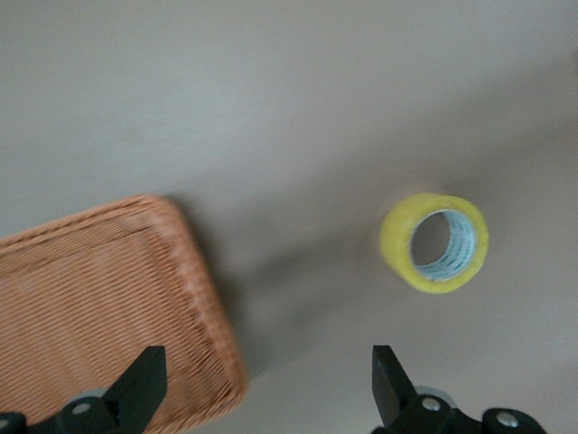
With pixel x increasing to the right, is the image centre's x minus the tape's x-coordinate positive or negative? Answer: negative
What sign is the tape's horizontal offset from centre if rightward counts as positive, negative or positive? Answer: positive
